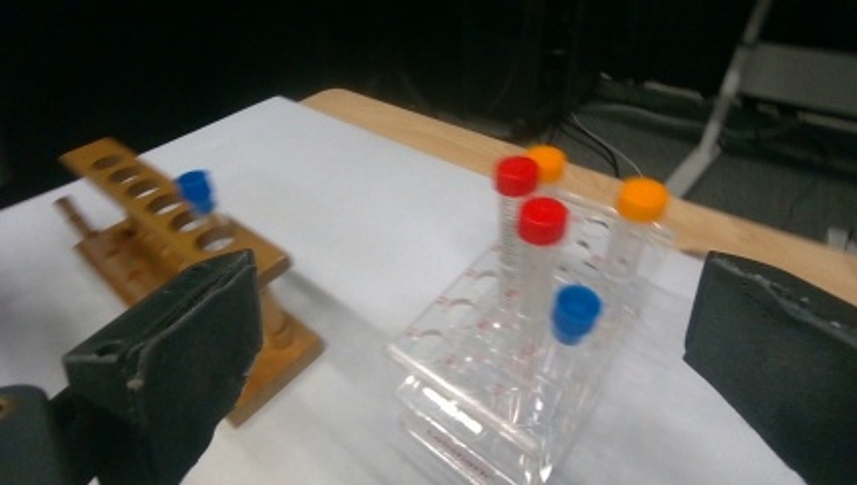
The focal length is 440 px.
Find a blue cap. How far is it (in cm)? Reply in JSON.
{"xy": [575, 308], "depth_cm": 15.4}
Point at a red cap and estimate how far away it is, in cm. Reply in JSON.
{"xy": [540, 225], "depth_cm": 17.3}
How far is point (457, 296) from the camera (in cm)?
22.2
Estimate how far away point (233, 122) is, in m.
0.56
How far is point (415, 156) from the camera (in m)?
0.47
